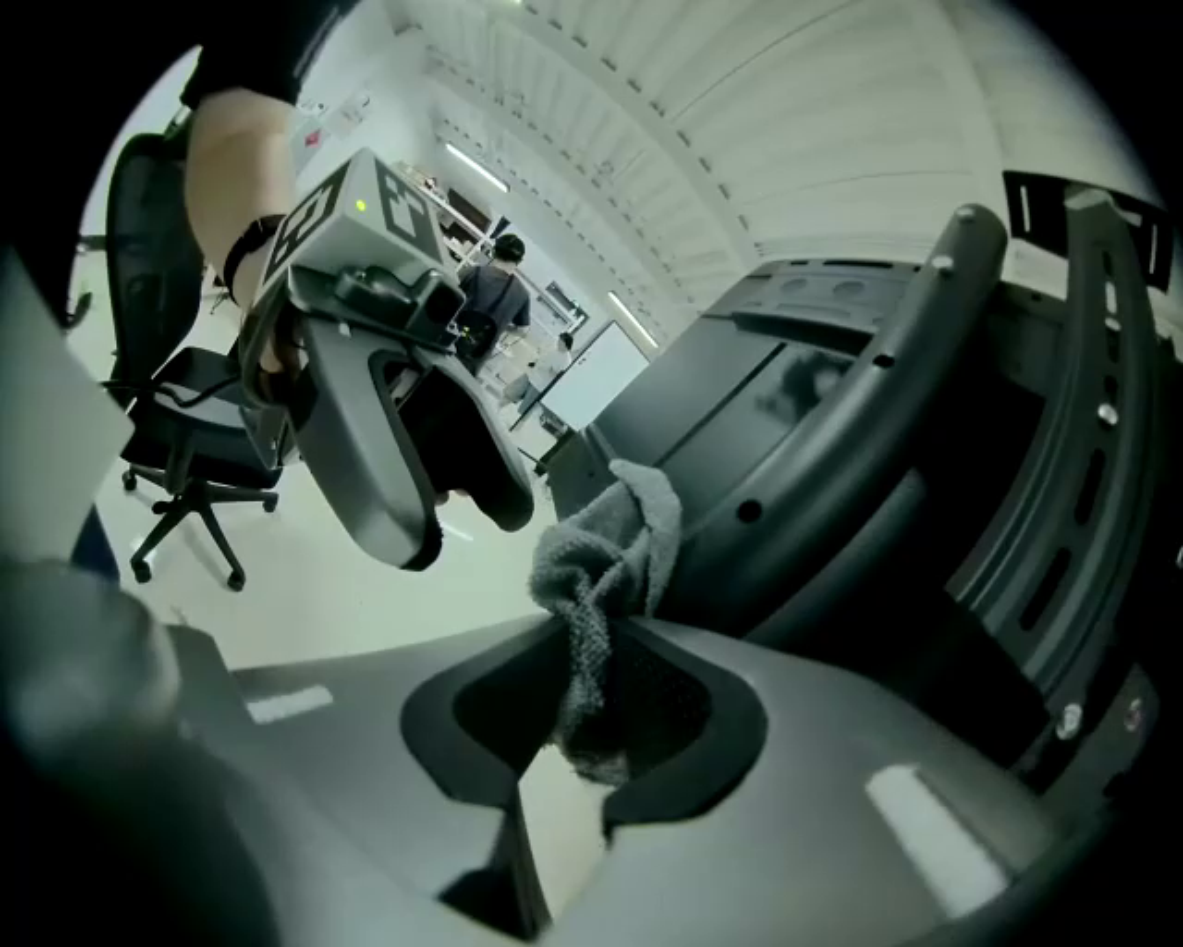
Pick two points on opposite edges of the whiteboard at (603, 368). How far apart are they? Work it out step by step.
Real size ≈ 86.8 cm
Opposite edges: (558, 414), (631, 341)
Size in the image = √((631 − 558)² + (414 − 341)²) = 103 px
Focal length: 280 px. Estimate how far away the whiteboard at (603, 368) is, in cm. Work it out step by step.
Distance = focal length × real size / size in the image = 280 × 86.8 / 103 = 236.0 cm
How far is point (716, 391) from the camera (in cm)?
36.4
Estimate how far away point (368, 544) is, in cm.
6.7
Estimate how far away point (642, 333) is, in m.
4.415
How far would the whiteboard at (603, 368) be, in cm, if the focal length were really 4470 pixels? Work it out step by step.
Distance = focal length × real size / size in the image = 4470 × 86.8 / 103 = 3767.0 cm
